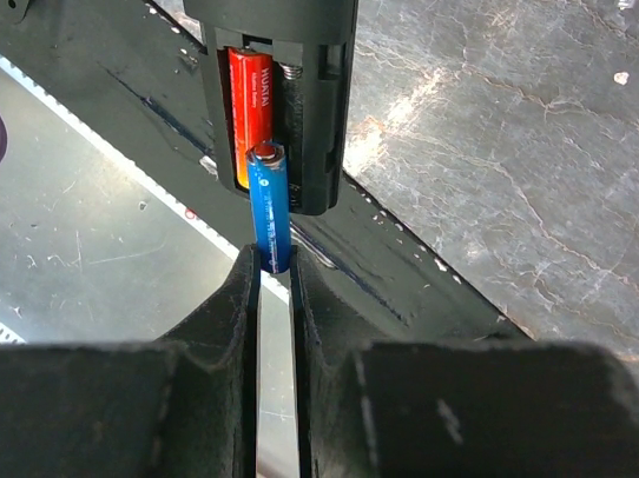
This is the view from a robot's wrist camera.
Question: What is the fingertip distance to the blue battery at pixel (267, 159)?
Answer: Distance is 4.7 centimeters.

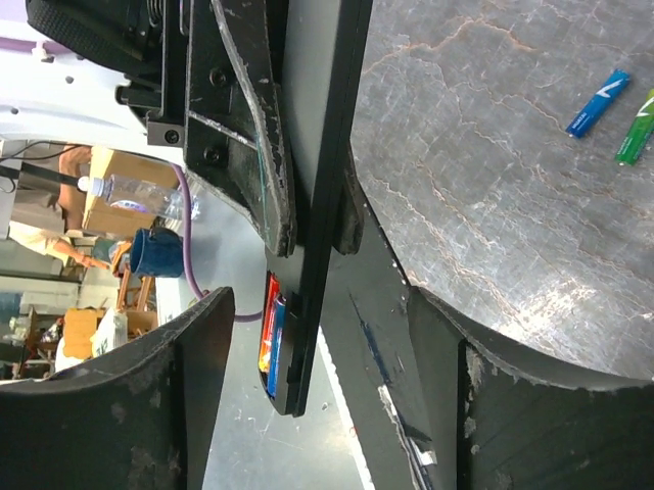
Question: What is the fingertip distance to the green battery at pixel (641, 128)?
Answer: Distance is 21.1 centimeters.

